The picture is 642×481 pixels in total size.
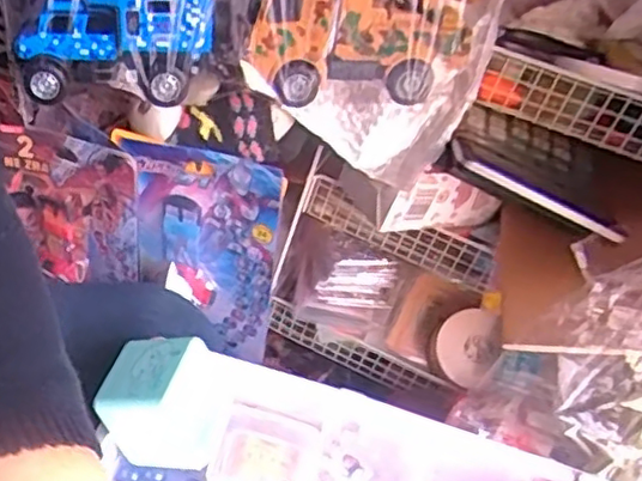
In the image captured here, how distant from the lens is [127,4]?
0.46 m

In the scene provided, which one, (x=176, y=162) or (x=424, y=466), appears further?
(x=176, y=162)

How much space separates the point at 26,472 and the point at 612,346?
0.44 m

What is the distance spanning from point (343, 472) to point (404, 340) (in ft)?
1.16

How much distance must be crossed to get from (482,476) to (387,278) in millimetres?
326

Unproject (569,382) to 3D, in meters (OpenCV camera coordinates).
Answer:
(0.170, 0.103, 0.551)

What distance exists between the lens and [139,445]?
0.36m

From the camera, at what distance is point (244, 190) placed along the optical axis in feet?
1.87

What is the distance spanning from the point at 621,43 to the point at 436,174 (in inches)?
6.37

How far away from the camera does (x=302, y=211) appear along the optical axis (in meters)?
0.71

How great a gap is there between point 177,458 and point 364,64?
0.29 metres

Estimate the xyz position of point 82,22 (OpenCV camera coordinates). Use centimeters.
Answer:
(-16.4, -15.0, 47.2)

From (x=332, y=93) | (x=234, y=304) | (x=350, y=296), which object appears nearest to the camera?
(x=332, y=93)

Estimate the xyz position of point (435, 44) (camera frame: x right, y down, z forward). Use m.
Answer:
(0.070, -0.129, 0.509)

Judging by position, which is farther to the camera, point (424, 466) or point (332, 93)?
point (332, 93)

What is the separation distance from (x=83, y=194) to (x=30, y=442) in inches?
15.14

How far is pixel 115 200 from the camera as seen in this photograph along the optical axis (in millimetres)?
569

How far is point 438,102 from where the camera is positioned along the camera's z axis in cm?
58.6

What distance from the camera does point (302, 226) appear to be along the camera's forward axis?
75.4 cm

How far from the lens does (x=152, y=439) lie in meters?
0.36

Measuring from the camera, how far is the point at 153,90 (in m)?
0.50

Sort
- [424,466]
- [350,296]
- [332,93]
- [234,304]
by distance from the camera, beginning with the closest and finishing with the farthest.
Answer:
[424,466] < [332,93] < [234,304] < [350,296]

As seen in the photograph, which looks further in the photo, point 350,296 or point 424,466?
point 350,296
